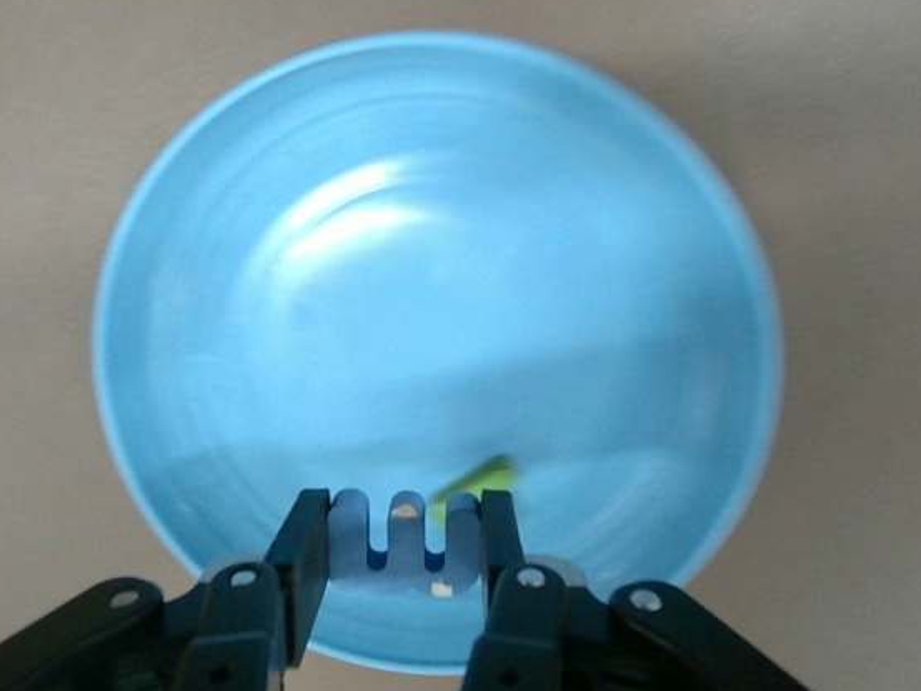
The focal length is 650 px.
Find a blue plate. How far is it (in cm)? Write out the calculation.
Location: (428, 255)
Edges: (100, 288), (778, 330)
Size in pixels = √((778 − 100)² + (330 − 288)²) = 679 px
True size ≈ 19.3 cm
Distance = focal length × true size / size in pixels = 650 × 19.3 / 679 = 18.5 cm
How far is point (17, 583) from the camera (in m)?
0.248
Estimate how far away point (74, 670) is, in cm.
9.4
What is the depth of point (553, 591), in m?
0.114
